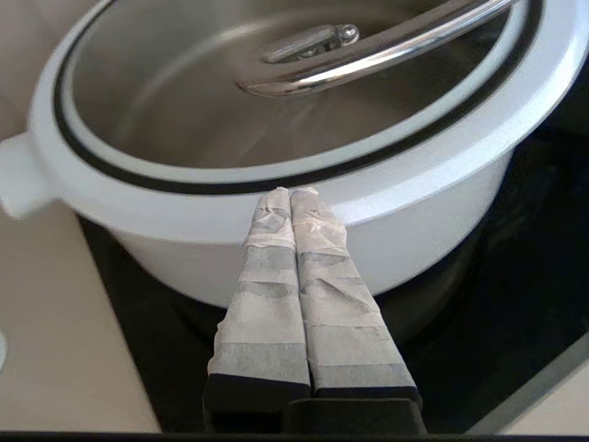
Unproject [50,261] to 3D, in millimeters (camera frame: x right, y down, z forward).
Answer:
(-204, 34, 314)

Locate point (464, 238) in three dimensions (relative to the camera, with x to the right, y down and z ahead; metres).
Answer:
(0.113, 0.012, 0.277)

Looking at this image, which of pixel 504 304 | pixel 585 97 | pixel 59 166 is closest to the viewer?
pixel 59 166

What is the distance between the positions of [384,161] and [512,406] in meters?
0.152

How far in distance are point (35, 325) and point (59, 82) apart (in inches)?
7.04

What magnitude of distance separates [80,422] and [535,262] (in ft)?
0.997

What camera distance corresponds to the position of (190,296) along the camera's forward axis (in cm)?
25.6

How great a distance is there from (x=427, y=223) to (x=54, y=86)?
10.03 inches

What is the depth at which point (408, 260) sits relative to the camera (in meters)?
0.229

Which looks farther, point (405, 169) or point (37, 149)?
point (37, 149)

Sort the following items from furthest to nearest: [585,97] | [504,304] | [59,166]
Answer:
[585,97] → [504,304] → [59,166]

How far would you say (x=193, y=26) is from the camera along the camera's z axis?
0.364 metres

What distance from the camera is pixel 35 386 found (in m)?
0.253

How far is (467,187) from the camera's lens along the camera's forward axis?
0.207m

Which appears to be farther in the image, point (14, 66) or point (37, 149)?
point (14, 66)

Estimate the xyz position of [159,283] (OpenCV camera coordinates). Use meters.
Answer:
(-0.100, 0.046, 0.284)

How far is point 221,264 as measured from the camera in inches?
7.85

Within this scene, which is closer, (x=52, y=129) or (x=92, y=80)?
(x=52, y=129)

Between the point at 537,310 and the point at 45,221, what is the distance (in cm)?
38.4

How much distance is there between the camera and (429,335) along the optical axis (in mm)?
247

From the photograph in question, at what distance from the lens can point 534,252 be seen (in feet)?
0.879

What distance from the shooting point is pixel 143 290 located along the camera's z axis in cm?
28.3

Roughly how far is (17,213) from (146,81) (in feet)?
0.548
